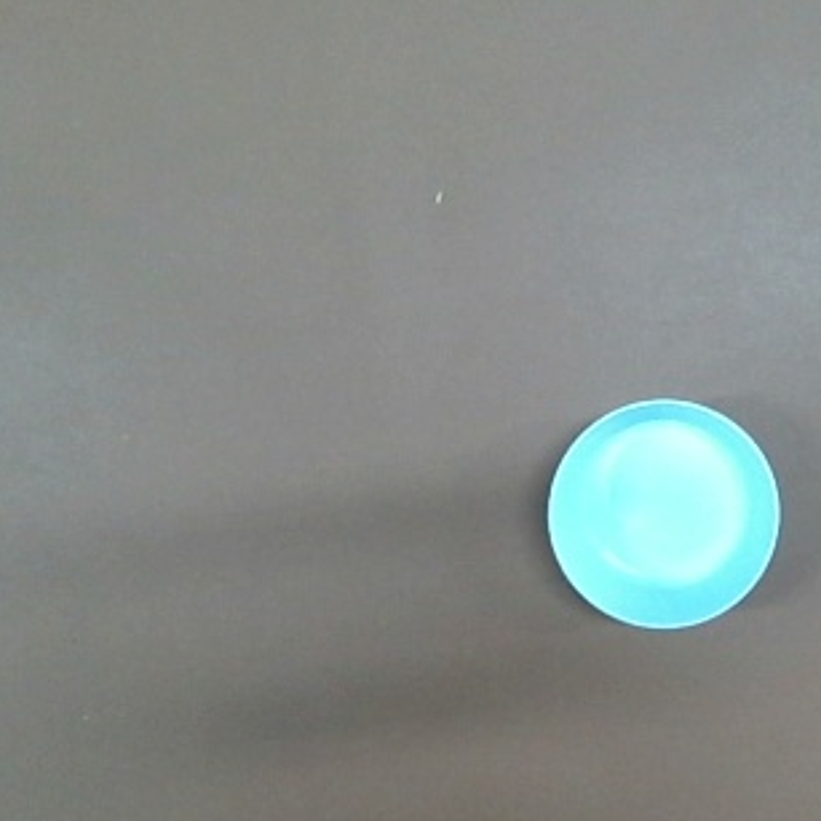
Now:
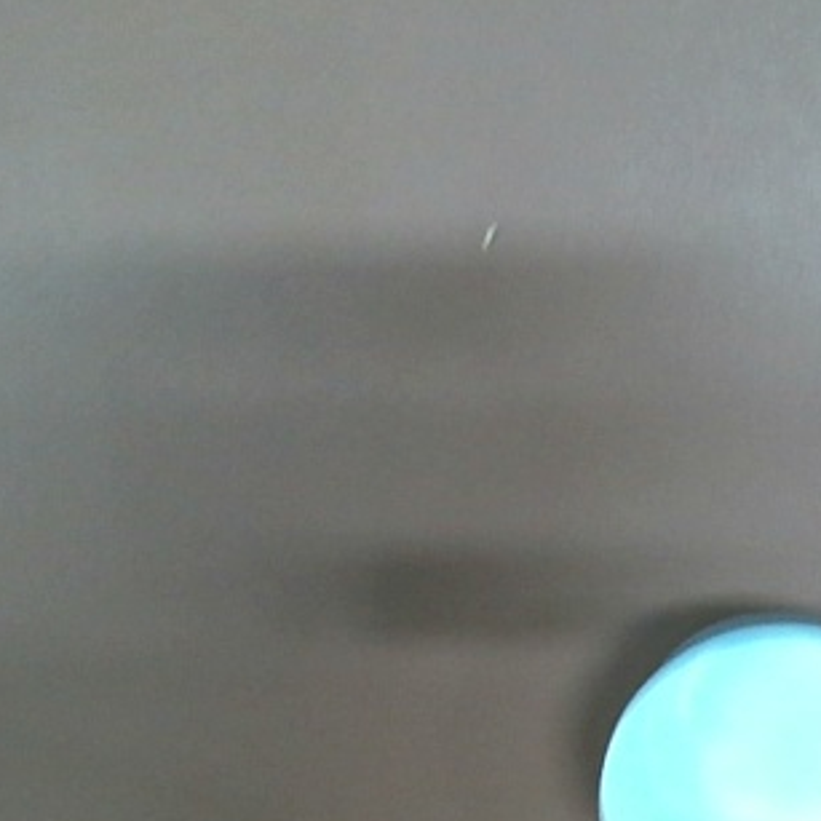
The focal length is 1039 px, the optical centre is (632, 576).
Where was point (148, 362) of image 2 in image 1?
[252, 290]
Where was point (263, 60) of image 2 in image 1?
[307, 96]
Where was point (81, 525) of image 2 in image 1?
[217, 404]
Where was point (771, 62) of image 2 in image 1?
[604, 53]
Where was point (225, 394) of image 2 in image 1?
[302, 304]
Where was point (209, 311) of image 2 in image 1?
[288, 252]
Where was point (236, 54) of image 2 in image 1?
[291, 95]
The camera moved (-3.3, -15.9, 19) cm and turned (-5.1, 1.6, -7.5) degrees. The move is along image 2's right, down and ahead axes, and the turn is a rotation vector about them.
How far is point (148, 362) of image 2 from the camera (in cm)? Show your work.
In image 1: (252, 290)
Lens distortion: small
Corrected for the turn = (252, 290) rotated by (5.1, -1.6, 7.5) degrees = (255, 133)
Disparity in y = 133 - 362 = -229 px
Pixels from centre = 133 - 576 = -443 px
Depth = (focal length * move down - pixels from centre * move ahead) / disparity = (1039 * (-15.9) - (-443) * 19) / (-229) = (-16520.1 - (-8417)) / (-229) = -8103.1 / (-229) = 35.4 cm
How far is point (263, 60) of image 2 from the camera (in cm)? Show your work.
In image 1: (307, 96)
Lens distortion: small
Corrected for the turn = (307, 96) rotated by (5.1, -1.6, 7.5) degrees = (334, -69)
Disparity in y = -69 - 60 = -129 px
Pixels from centre = -69 - 576 = -645 px
Depth = (focal length * move down - pixels from centre * move ahead) / disparity = (1039 * (-15.9) - (-645) * 19) / (-129) = (-16520.1 - (-12255)) / (-129) = -4265.1 / (-129) = 33.1 cm
